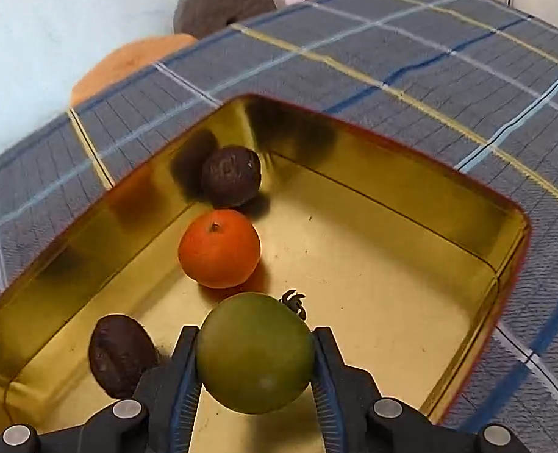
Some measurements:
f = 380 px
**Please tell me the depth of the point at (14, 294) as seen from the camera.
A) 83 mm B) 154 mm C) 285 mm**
B

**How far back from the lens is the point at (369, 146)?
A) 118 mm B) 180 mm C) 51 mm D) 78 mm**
B

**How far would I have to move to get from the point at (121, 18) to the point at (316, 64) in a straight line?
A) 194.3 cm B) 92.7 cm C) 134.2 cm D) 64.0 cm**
C

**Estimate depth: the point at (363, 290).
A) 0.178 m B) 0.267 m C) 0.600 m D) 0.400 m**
A

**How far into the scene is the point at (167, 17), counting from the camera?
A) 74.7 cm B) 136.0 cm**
B

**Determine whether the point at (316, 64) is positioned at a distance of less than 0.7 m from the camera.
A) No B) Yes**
B

